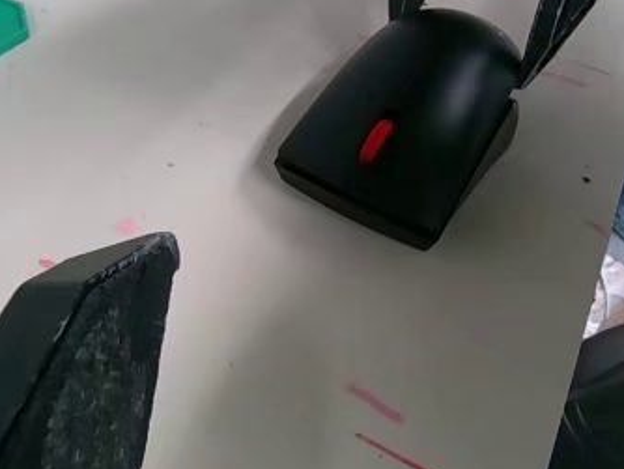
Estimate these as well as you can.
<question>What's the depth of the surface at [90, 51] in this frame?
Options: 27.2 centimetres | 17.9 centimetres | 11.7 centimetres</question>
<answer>27.2 centimetres</answer>
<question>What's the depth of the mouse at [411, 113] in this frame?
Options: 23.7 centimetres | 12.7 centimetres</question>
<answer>23.7 centimetres</answer>
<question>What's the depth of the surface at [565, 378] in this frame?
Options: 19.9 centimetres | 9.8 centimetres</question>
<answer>19.9 centimetres</answer>
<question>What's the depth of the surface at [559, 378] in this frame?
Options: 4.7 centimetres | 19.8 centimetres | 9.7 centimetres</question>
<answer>19.8 centimetres</answer>
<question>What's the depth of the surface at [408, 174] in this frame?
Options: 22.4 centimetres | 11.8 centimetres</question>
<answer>22.4 centimetres</answer>
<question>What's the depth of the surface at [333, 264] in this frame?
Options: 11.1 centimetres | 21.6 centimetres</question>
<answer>21.6 centimetres</answer>
